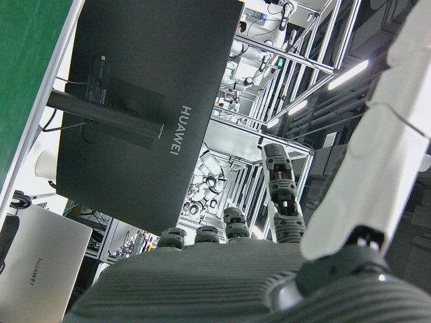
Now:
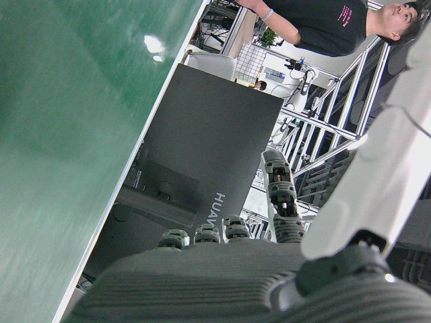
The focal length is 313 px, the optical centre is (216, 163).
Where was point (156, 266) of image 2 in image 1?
on the gripper
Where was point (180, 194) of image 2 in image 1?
[146, 110]
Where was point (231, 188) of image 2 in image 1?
[197, 100]
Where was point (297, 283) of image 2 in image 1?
on the gripper
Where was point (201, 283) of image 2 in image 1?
on the gripper
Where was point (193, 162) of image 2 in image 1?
[157, 76]
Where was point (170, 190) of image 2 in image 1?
[136, 106]
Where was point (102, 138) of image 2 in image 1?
out of view
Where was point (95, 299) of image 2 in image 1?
on the gripper
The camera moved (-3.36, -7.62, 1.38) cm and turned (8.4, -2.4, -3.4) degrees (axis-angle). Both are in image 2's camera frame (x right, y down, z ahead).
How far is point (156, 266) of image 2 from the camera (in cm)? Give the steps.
Match in image 1: it moves with the camera, so can't triangulate
Estimated depth ≈ 8.5 cm
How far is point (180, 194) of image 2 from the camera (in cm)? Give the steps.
Match in image 1: (146, 110)
Lens distortion: small
Without the rotation = (146, 110) rotated by (-8.4, 2.4, 3.4) degrees = (162, 153)
Parallax in y = 153 − 194 = -41 px
Pixels from centre = 153 − 163 = -10 px
Depth = (focal length × move down − pixels from centre × move ahead) ÷ parallax = (313 × (-7.62) − (-10) × 1.38) ÷ (-41) = (-2385.06 − (-13.8)) ÷ (-41) = -2371.26 ÷ (-41) = 57.8 cm
